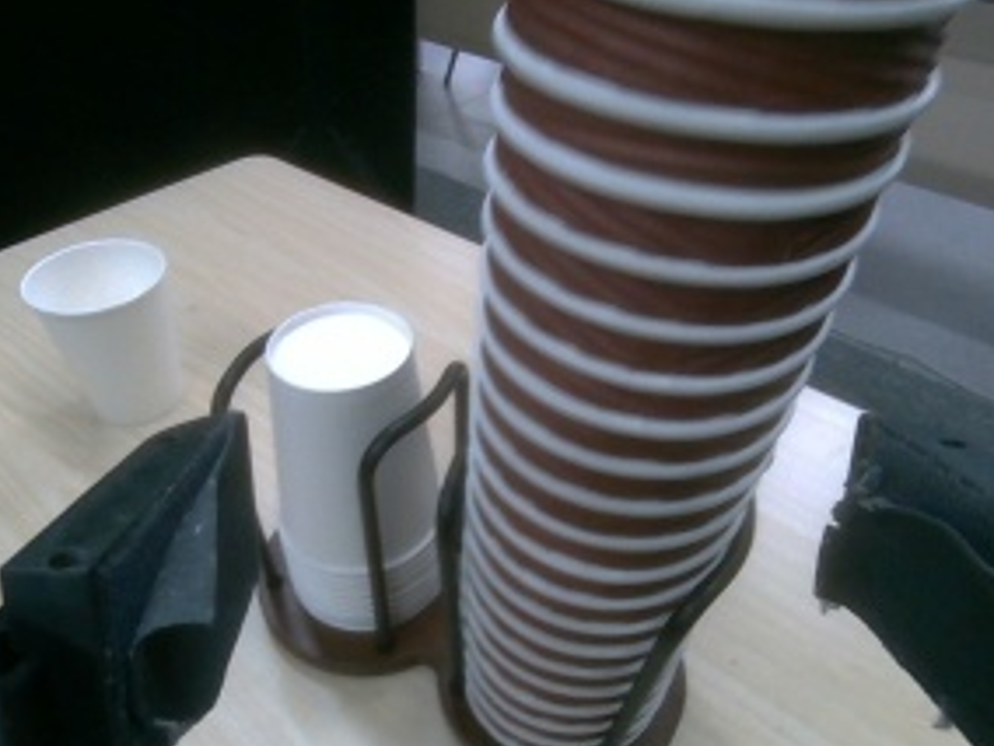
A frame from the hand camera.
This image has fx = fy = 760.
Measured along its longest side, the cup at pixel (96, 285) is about 10.7 centimeters.
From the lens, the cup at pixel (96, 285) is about 44.7 centimeters away.
